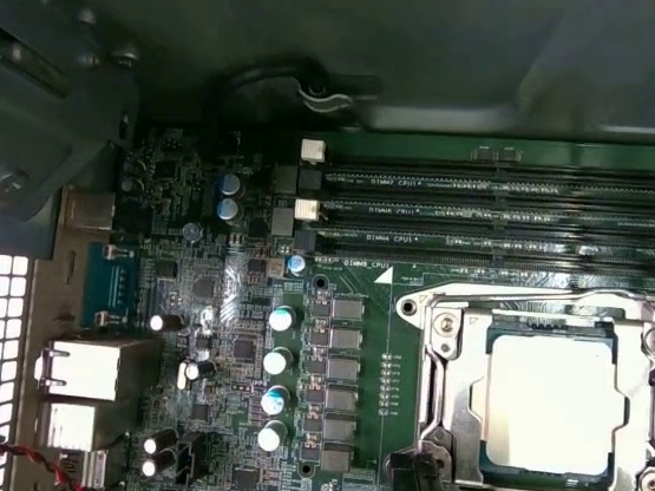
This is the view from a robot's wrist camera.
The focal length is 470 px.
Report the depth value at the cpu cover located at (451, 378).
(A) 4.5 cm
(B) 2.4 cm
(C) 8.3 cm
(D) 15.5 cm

D

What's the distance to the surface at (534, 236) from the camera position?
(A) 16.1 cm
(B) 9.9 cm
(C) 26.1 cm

A

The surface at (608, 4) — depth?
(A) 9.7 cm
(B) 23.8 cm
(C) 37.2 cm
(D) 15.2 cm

A

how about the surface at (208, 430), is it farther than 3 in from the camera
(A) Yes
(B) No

A

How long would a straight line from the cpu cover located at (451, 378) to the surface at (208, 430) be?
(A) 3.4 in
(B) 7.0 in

A

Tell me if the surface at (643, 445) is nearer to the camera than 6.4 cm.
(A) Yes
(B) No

B

